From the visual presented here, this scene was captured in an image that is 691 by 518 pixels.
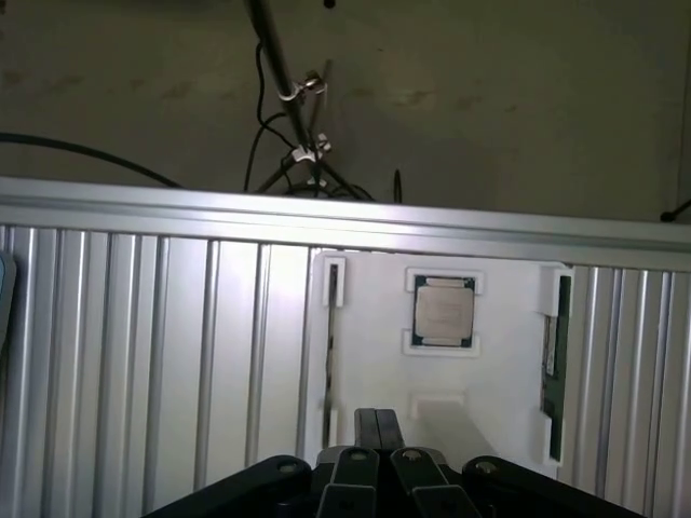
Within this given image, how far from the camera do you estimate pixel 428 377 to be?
323 mm

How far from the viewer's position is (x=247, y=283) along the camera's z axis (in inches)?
12.94

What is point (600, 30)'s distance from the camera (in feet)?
3.973

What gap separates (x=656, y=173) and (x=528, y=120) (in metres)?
0.401

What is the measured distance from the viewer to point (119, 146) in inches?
45.31

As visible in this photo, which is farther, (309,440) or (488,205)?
(488,205)

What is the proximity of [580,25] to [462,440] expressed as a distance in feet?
4.555

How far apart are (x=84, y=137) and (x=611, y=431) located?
1.321 m

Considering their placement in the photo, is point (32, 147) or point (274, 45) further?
point (32, 147)

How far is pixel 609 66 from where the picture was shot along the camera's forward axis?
3.969ft

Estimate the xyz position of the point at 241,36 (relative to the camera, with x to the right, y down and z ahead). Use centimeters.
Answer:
(-28.8, -63.4, 117.3)

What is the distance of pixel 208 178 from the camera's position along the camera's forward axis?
3.785 ft

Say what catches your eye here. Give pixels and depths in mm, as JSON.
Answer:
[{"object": "white holder", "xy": [497, 362], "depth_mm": 324}, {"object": "processor chip", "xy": [444, 311], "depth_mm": 311}, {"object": "ram", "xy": [556, 362], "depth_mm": 309}]

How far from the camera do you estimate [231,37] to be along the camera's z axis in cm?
117.2

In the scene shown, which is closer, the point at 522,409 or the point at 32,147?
the point at 522,409

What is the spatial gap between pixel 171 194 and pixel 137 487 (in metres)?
0.229

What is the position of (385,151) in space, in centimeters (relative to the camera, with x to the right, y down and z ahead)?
(11.4, -31.1, 117.5)

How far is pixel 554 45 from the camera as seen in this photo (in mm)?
1204
